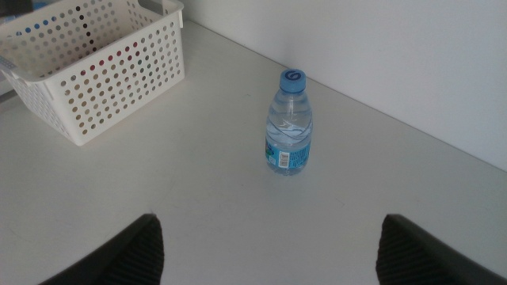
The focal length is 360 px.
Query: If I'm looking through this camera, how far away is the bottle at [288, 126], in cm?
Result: Depth: 46 centimeters.
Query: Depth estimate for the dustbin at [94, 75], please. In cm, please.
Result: Roughly 53 centimeters from the viewpoint.
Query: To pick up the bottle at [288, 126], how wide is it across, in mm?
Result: Just about 60 millimeters.
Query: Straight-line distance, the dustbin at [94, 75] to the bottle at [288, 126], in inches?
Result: They're about 12 inches apart.
